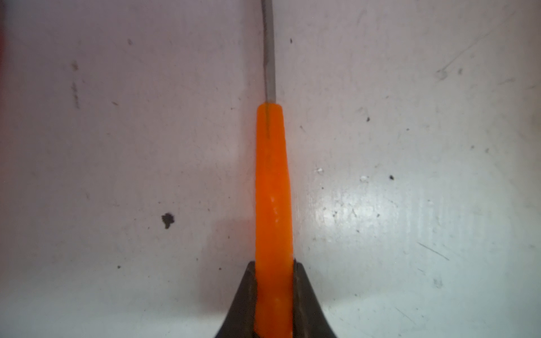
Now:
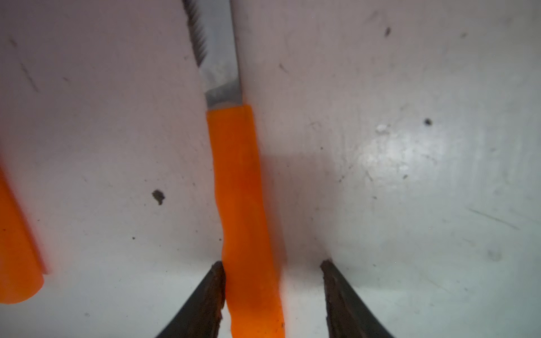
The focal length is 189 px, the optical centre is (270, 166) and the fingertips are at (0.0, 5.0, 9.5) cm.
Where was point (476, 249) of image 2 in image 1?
[426, 277]
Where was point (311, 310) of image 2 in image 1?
out of view
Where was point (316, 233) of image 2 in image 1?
[311, 261]
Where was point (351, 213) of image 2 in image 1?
[340, 244]
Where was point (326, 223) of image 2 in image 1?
[320, 253]
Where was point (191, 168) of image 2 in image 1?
[210, 195]
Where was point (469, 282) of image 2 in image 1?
[423, 308]
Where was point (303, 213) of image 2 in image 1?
[302, 243]
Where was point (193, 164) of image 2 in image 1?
[214, 191]
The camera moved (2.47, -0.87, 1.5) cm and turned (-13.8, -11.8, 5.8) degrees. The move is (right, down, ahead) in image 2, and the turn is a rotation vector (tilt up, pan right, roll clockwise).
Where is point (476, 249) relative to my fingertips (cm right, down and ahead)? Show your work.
In image 1: (426, 277)
Lens distortion: small, but non-square pixels can throw off triangulation
Depth by eye ≈ 7.7 cm
Right of the camera ≈ 8.5 cm
Down from the camera ≈ 3.2 cm
Offset = (right, down, depth) - fingertips = (8.5, 3.2, 7.7) - (0.0, 5.0, 9.5) = (8.5, -1.8, -1.8) cm
Between the fingers? no
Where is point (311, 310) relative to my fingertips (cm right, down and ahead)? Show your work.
In image 1: out of view, so can't triangulate
Depth by eye ≈ 10.7 cm
Right of the camera ≈ 2.3 cm
Down from the camera ≈ 7.6 cm
Offset = (right, down, depth) - fingertips = (2.3, 7.6, 10.7) - (0.0, 5.0, 9.5) = (2.3, 2.6, 1.2) cm
Between the fingers? no
